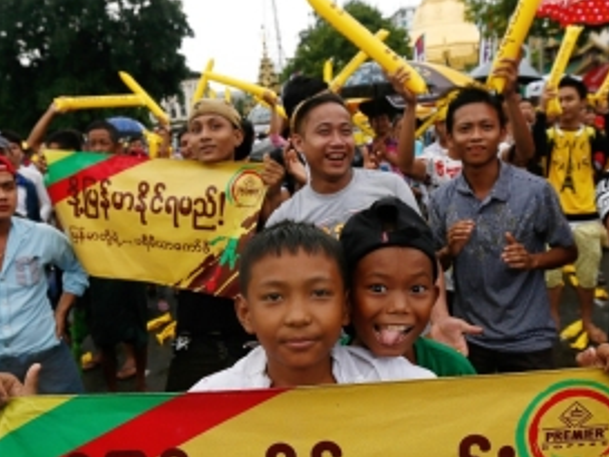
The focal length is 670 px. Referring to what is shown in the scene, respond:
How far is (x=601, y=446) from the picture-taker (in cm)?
151

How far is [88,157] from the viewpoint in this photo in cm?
392

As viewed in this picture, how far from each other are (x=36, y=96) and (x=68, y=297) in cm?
3313

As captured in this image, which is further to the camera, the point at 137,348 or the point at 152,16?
the point at 152,16

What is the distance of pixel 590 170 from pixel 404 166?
8.76 feet

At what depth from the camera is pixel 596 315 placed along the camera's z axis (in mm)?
6351

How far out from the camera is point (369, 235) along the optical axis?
1.85 meters

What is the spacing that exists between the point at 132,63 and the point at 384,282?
33.6 metres

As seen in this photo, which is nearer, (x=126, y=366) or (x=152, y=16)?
(x=126, y=366)

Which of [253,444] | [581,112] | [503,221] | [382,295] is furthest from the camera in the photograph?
[581,112]

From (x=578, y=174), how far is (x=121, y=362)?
4.46 meters

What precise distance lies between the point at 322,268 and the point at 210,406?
433 mm

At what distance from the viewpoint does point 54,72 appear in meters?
33.3

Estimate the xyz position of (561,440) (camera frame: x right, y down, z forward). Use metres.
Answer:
(0.60, 0.50, 1.52)

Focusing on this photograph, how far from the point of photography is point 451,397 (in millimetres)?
1523

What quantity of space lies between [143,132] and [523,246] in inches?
290

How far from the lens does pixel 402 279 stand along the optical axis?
1.82 meters

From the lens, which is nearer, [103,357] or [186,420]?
[186,420]

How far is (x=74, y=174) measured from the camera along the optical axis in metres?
3.90

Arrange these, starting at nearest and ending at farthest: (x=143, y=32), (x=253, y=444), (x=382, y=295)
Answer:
1. (x=253, y=444)
2. (x=382, y=295)
3. (x=143, y=32)

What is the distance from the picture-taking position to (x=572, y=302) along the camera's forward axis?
6.89 m

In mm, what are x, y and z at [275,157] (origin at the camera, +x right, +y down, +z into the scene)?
(-153, -365, 3593)

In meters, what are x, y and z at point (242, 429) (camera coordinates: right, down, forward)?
(-0.15, 0.47, 1.52)
